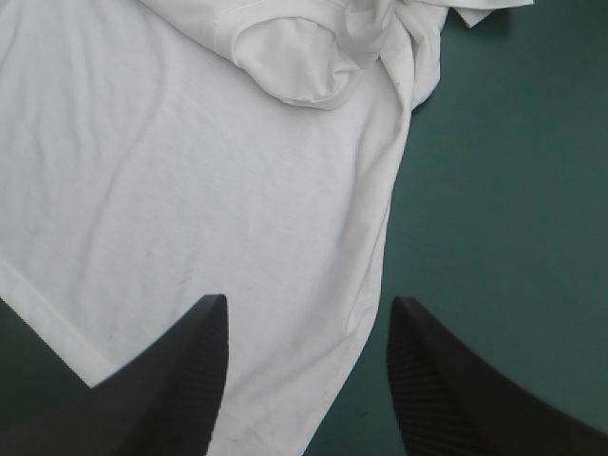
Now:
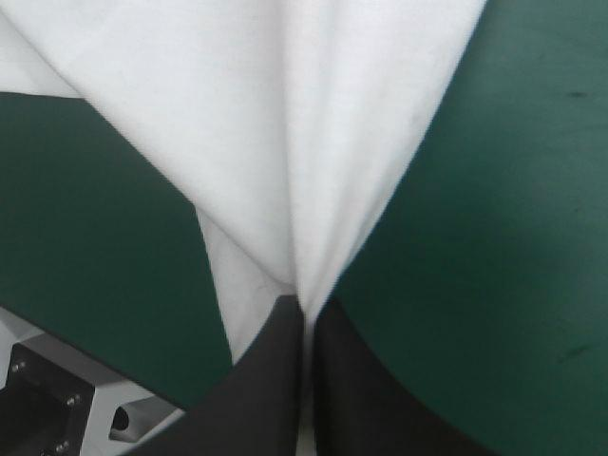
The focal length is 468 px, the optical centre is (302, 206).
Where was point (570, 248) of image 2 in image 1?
out of view
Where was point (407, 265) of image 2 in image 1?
out of view
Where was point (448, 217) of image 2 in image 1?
out of view
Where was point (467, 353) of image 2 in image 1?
out of view
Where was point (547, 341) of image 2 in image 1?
out of view
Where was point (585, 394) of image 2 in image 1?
out of view
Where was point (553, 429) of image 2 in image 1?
out of view
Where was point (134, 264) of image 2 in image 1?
out of view
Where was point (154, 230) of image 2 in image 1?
out of view
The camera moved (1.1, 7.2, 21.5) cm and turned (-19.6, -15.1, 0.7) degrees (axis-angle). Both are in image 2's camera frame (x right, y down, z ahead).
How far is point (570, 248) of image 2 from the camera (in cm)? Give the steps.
Match in image 1: out of view, so can't triangulate
Estimated depth ≈ 15.1 cm
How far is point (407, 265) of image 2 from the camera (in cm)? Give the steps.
Match in image 1: out of view, so can't triangulate
Estimated depth ≈ 16.8 cm
